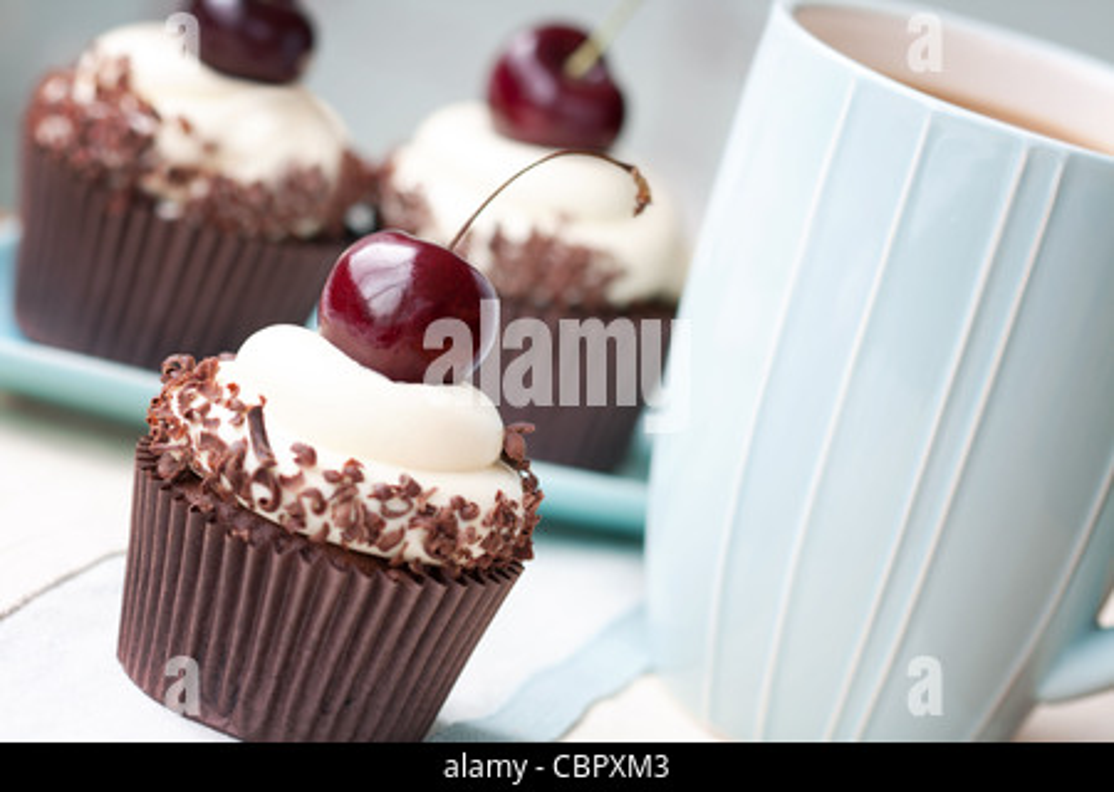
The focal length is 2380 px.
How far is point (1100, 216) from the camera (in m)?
0.403
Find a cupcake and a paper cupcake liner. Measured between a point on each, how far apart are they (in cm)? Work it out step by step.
Cupcake: pixel (323, 518), depth ≈ 38.0 cm
Paper cupcake liner: pixel (288, 624), depth ≈ 38.7 cm
Gap across the image ≈ 1.9 cm
Depth gap = 38.7 - 38.0 = 0.7 cm
Total distance = √(gap across the image² + depth gap²) = √(1.9² + 0.7²) = 2.0 cm
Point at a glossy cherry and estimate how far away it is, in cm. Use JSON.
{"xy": [422, 298], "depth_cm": 38.0}
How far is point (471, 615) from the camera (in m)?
0.401
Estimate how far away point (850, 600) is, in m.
0.432
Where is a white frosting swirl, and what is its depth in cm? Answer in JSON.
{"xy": [360, 444], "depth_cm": 38.4}
